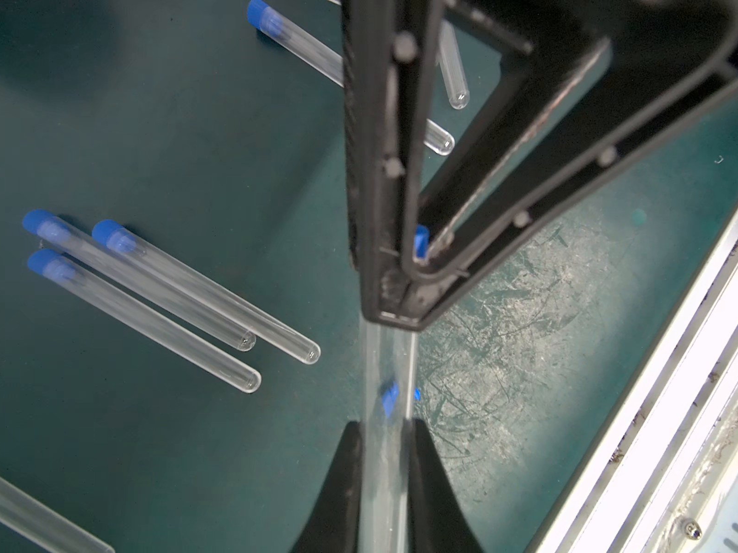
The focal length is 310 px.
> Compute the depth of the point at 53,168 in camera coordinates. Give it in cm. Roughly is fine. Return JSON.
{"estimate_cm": 21}
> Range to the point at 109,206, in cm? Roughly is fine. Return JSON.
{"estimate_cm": 21}
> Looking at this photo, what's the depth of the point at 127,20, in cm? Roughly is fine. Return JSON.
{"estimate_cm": 21}
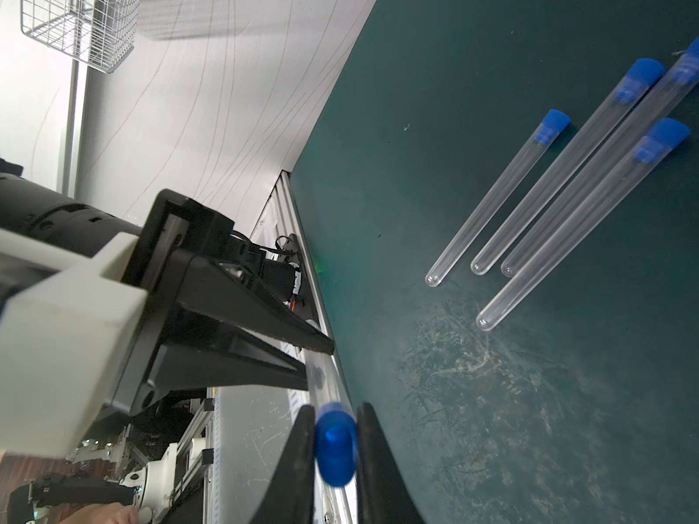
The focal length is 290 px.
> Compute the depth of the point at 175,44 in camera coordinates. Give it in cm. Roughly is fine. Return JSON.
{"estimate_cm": 48}
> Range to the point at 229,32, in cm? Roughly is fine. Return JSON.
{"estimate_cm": 49}
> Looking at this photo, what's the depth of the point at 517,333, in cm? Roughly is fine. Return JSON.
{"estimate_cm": 23}
